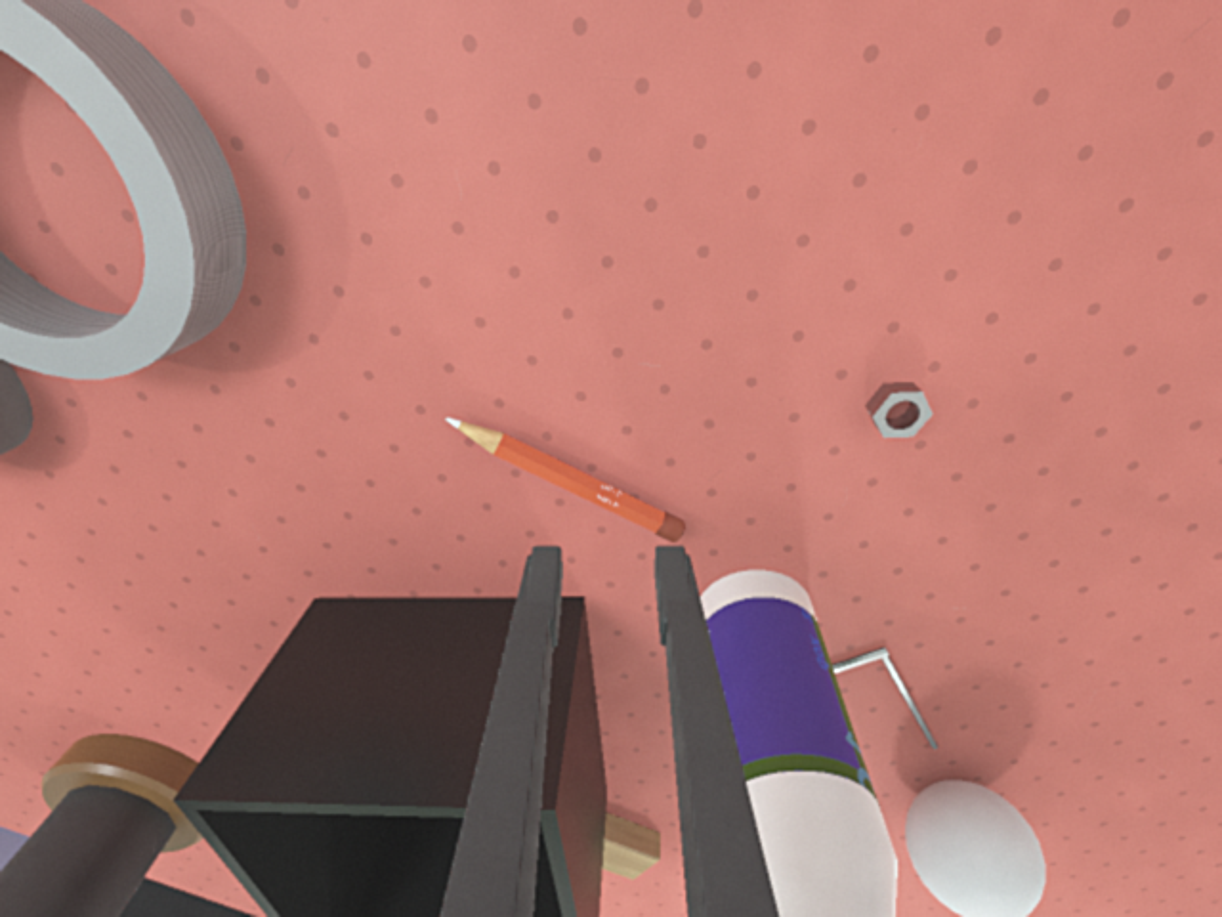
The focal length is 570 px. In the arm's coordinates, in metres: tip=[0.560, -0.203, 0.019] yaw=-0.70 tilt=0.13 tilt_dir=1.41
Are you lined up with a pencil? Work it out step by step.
Pencil: at (575, 480)
Spot straight below the gripper: (624, 389)
Gap right in the image ~ -0.017 m
Gap up in the image ~ -0.031 m
Image right, in the arm's axes = (cos(yaw), sin(yaw)) = (cos(-0.70), sin(-0.70)) = (0.765, -0.644)
Image up, in the arm's axes = (-sin(yaw), cos(yaw)) = (0.644, 0.765)
Move = gap right * image right + gap up * image up = -0.017 * (0.765, -0.644) + (-0.031) * (0.644, 0.765) = (-0.033, -0.013) m
New position = tip + move = (0.560, -0.203) + (-0.033, -0.013) = (0.527, -0.216) m
Distance to move = sqrt((-0.033)**2 + (-0.013)**2) = 0.035 m
Lined up (within 0.02 m)? 0.035 >= 0.02, so no
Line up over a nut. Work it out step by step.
Nut: at (907, 417)
Spot straight below the gripper: (624, 389)
Gap right in the image ~ 0.094 m
Gap up in the image ~ -0.006 m
Image right, in the arm's axes = (cos(yaw), sin(yaw)) = (cos(-0.70), sin(-0.70)) = (0.765, -0.644)
Image up, in the arm's axes = (-sin(yaw), cos(yaw)) = (0.644, 0.765)
Move = gap right * image right + gap up * image up = 0.094 * (0.765, -0.644) + (-0.006) * (0.644, 0.765) = (0.068, -0.065) m
New position = tip + move = (0.560, -0.203) + (0.068, -0.065) = (0.628, -0.268) m
Distance to move = sqrt(0.068**2 + (-0.065)**2) = 0.094 m
Already lined up (within 0.02 m)? 0.094 >= 0.02, so no
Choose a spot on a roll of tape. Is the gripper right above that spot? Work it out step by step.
Roll of tape: at (161, 186)
Spot straight below the gripper: (624, 389)
Gap right in the image ~ -0.119 m
Gap up in the image ~ 0.065 m
Image right, in the arm's axes = (cos(yaw), sin(yaw)) = (cos(-0.70), sin(-0.70)) = (0.765, -0.644)
Image up, in the arm's axes = (-sin(yaw), cos(yaw)) = (0.644, 0.765)
Move = gap right * image right + gap up * image up = -0.119 * (0.765, -0.644) + 0.065 * (0.644, 0.765) = (-0.049, 0.126) m
New position = tip + move = (0.560, -0.203) + (-0.049, 0.126) = (0.511, -0.077) m
Distance to move = sqrt((-0.049)**2 + 0.126**2) = 0.135 m
Lined up (within 0.02 m)? 0.135 >= 0.02, so no
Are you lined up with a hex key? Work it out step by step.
Hex key: at (896, 681)
Spot straight below the gripper: (624, 389)
Gap right in the image ~ 0.122 m
Gap up in the image ~ -0.137 m
Image right, in the arm's axes = (cos(yaw), sin(yaw)) = (cos(-0.70), sin(-0.70)) = (0.765, -0.644)
Image up, in the arm's axes = (-sin(yaw), cos(yaw)) = (0.644, 0.765)
Move = gap right * image right + gap up * image up = 0.122 * (0.765, -0.644) + (-0.137) * (0.644, 0.765) = (0.005, -0.183) m
New position = tip + move = (0.560, -0.203) + (0.005, -0.183) = (0.565, -0.386) m
Distance to move = sqrt(0.005**2 + (-0.183)**2) = 0.183 m
Lined up (within 0.02 m)? 0.183 >= 0.02, so no
